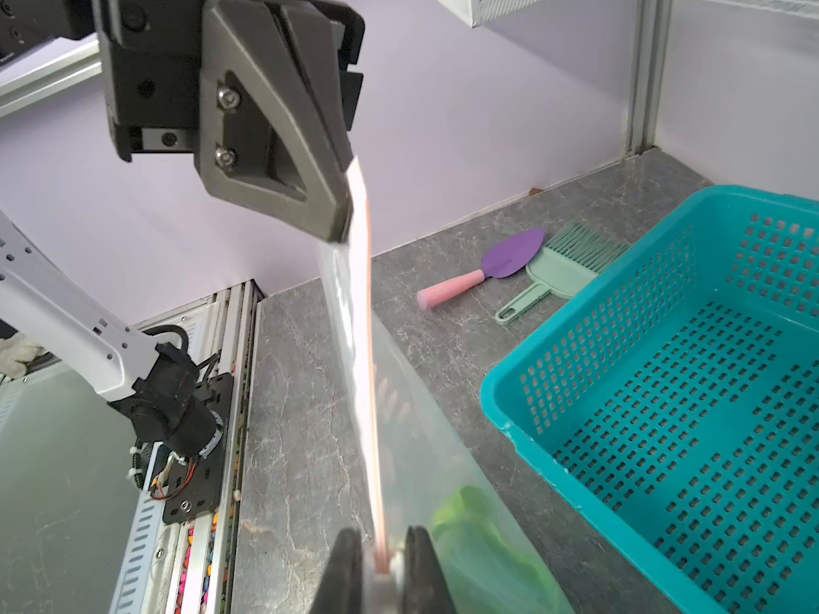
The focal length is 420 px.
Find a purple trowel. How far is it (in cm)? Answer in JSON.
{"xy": [511, 254], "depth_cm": 61.6}
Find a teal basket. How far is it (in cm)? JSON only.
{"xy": [737, 402], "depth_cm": 39.0}
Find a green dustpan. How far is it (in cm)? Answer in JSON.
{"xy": [578, 254], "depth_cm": 57.9}
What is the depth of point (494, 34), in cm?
59.2
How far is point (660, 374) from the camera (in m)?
0.431
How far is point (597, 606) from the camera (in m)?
0.332
